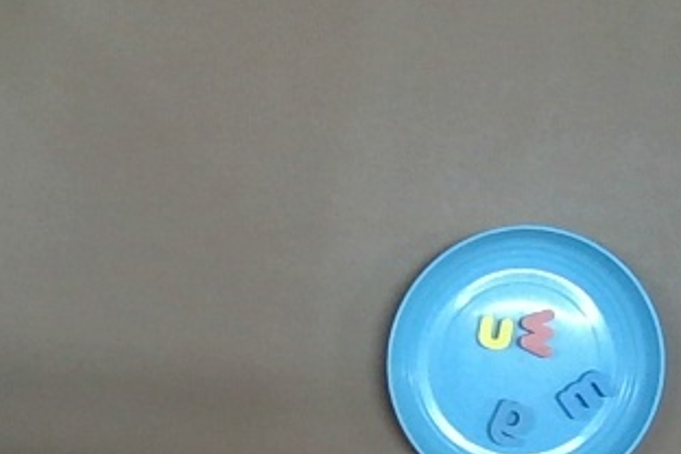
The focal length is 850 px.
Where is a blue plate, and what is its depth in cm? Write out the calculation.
Location: (524, 354)
Opposite edges: (389, 364), (664, 364)
Span in pixels = 664 - 389 = 275 px
True span: about 19.6 cm
Distance from the camera = focal length * true span / span in pixels = 850 * 19.6 / 275 = 60.6 cm
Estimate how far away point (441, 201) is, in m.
0.62
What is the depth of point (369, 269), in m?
0.62
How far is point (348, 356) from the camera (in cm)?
62.7
